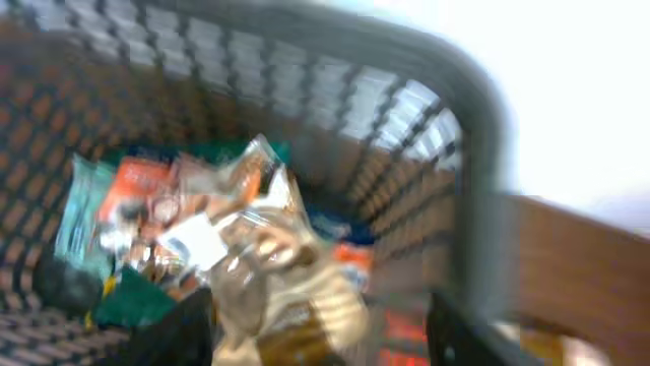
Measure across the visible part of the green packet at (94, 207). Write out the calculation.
Physical span ≈ 12.3 cm
Edge pixels: (81, 269), (104, 163)
Apparent span = √((104 − 81)² + (269 − 163)²) = 108 px
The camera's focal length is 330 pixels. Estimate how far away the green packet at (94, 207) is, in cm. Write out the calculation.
Depth = focal length × physical span / apparent span = 330 × 12.3 / 108 = 37.6 cm
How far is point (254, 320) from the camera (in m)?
0.289
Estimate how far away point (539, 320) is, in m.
0.433
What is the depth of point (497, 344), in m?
0.063
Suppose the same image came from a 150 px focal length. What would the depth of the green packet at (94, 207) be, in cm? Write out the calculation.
Depth = focal length × physical span / apparent span = 150 × 12.3 / 108 = 17.1 cm
